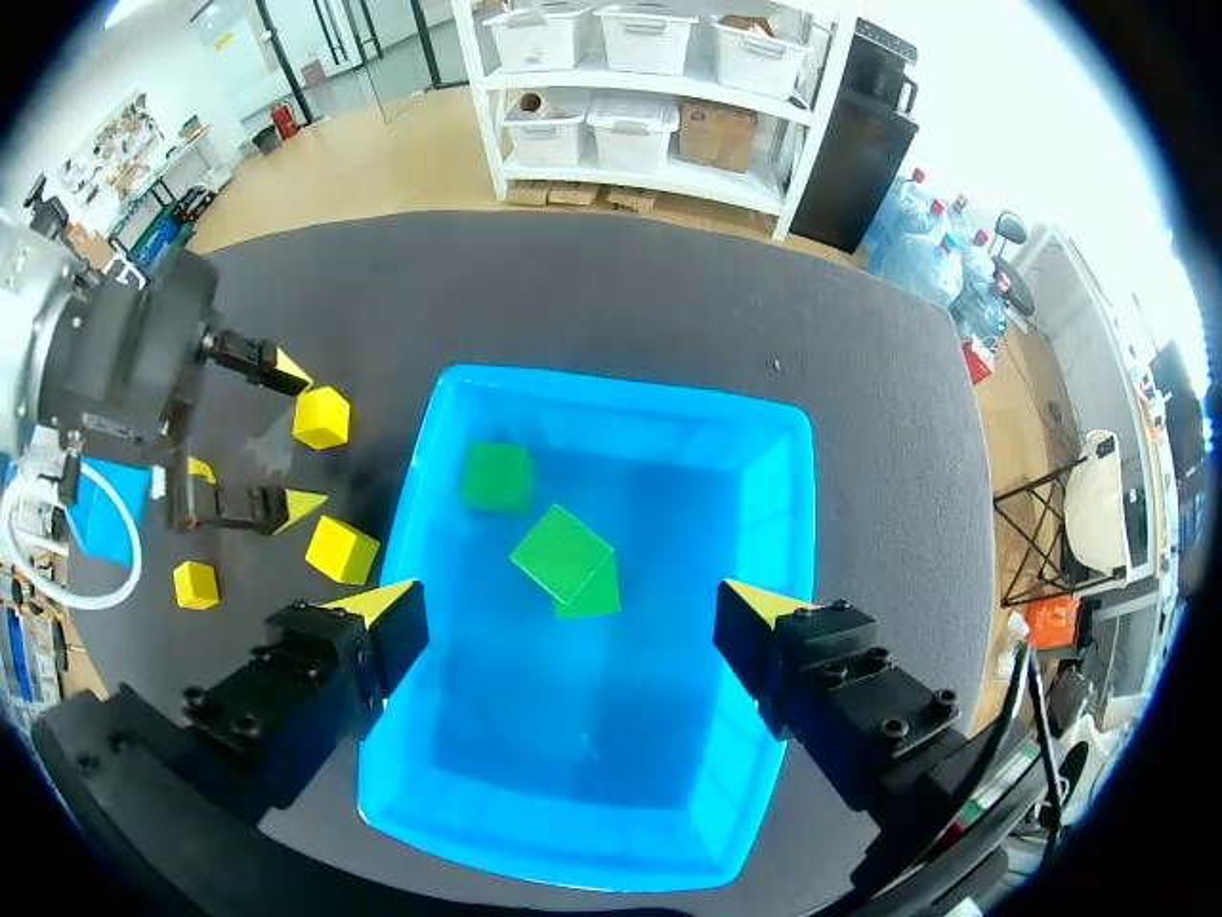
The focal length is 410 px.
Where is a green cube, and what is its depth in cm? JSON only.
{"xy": [562, 554], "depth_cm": 14.9}
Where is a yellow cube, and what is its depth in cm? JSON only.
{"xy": [340, 553], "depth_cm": 18.8}
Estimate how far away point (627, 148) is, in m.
1.082
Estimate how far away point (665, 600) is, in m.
0.196
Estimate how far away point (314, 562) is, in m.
0.186
